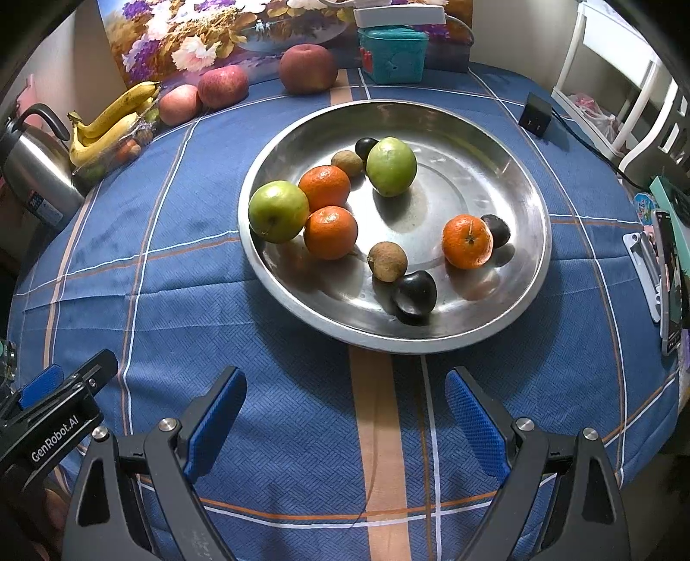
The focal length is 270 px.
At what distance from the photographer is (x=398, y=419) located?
0.144 meters

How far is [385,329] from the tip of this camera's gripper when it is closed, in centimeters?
3.4

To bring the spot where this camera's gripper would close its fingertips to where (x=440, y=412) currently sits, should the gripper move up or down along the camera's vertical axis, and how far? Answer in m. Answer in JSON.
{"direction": "down", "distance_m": 0.034}

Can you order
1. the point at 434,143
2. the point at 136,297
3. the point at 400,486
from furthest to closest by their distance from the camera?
the point at 434,143 > the point at 136,297 > the point at 400,486

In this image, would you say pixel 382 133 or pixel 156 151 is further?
pixel 156 151

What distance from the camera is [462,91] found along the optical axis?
0.258 metres

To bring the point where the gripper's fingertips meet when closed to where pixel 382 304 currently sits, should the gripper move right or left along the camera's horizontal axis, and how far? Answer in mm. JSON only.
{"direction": "right", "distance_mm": 24}

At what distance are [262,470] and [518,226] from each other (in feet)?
0.830

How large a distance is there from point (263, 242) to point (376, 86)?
0.888 ft

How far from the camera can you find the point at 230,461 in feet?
0.455

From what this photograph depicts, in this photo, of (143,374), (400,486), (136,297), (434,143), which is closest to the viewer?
(400,486)

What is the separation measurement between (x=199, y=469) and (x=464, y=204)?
9.16 inches

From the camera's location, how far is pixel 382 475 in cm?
13.2

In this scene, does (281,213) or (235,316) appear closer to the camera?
(281,213)

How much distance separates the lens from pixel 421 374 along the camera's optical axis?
0.152m

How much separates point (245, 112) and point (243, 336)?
286 millimetres

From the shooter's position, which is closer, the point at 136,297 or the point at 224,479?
the point at 224,479

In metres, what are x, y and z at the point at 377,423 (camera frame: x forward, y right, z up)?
(0.144, 0.020, -0.076)

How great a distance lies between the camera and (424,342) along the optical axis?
4.99 inches

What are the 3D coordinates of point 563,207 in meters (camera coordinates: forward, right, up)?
(0.185, 0.220, 0.089)

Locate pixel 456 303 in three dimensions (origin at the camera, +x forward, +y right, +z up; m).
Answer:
(0.164, 0.074, -0.005)

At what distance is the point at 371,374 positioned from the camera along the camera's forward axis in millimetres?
154

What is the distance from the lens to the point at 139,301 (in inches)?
7.32

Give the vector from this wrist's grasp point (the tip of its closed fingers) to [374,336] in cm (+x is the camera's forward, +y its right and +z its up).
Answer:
(0.0, 1.4, 1.7)

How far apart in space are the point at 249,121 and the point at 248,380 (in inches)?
11.18

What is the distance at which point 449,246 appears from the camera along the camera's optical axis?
158mm

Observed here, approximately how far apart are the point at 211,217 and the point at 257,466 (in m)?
0.202
